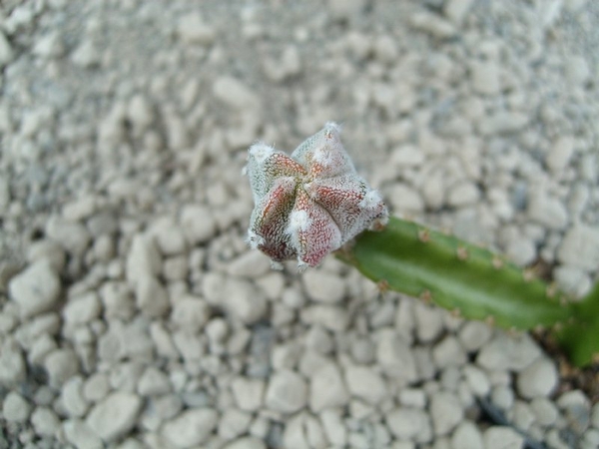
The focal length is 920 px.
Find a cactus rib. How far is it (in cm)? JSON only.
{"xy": [455, 275], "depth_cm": 15.4}
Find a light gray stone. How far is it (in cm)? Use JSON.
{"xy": [508, 352], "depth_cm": 16.6}
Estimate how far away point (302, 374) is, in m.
0.166
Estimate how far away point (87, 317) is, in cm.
16.6
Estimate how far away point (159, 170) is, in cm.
18.4
